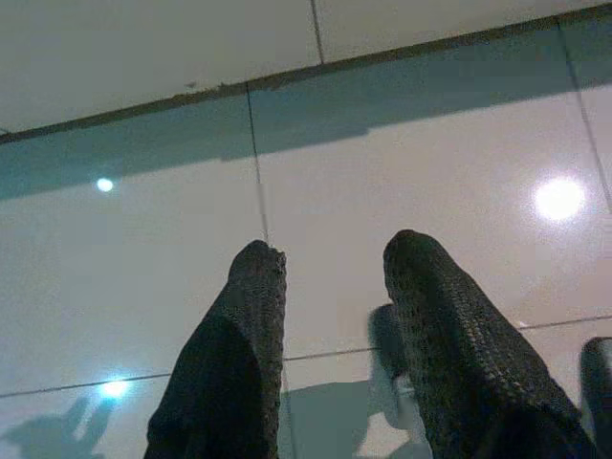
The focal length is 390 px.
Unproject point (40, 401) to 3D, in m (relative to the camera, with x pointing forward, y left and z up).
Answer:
(0.697, 0.484, -0.310)

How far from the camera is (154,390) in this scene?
668mm

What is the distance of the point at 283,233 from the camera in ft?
2.25

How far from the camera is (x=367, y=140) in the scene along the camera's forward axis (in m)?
0.69

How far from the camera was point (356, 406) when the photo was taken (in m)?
0.62

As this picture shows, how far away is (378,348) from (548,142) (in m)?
0.45

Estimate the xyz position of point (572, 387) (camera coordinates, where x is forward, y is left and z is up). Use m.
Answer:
(0.589, -0.400, -0.242)

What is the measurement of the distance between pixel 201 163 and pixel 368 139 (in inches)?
12.16

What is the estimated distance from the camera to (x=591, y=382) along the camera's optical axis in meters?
0.59

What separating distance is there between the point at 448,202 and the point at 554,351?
282mm

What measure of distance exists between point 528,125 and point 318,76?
0.38 meters

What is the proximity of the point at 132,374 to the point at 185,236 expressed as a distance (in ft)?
0.84

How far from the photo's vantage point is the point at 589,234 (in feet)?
2.05

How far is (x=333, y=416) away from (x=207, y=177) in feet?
1.52

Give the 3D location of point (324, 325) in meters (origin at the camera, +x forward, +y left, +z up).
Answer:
(0.649, -0.025, -0.161)

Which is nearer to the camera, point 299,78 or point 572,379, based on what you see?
point 572,379

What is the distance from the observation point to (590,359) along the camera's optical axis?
0.59 meters

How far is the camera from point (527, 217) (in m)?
0.64

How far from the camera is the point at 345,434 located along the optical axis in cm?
62.0
